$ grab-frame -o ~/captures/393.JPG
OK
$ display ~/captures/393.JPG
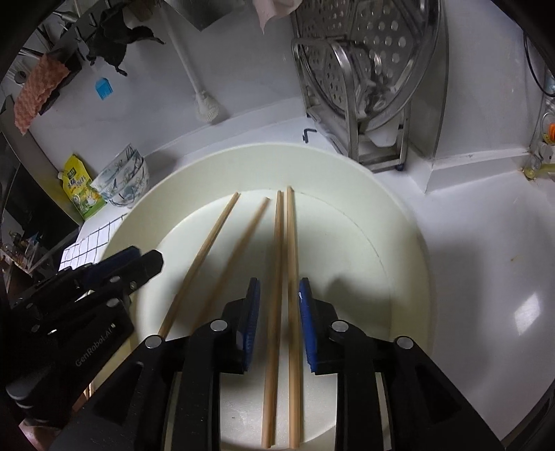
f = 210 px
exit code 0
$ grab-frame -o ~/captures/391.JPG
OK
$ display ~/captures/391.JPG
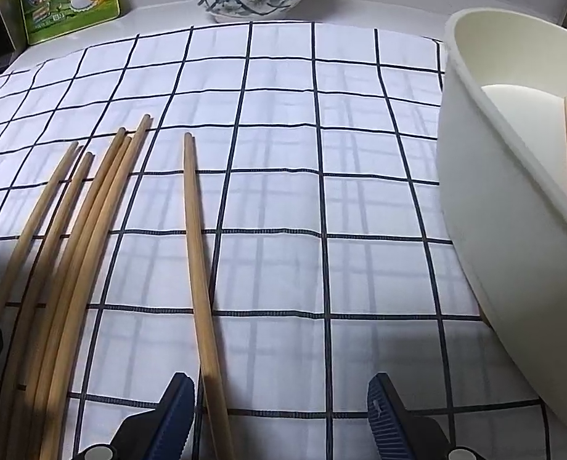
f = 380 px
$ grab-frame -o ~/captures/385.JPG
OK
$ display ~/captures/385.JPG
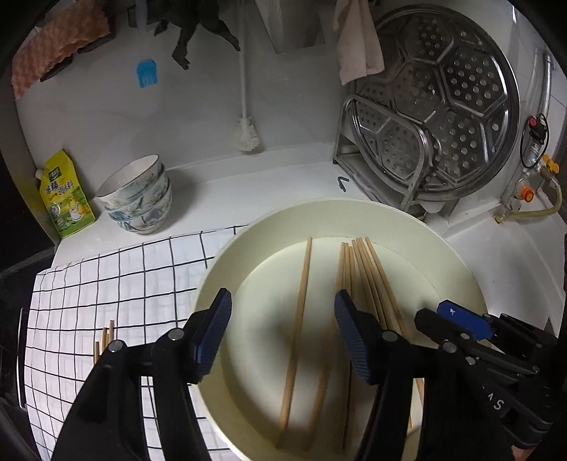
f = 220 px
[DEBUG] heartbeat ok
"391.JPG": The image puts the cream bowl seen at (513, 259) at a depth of four inches.
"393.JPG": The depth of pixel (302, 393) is five inches.
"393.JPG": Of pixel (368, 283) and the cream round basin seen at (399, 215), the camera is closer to the cream round basin seen at (399, 215).
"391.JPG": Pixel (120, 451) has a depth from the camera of three inches.
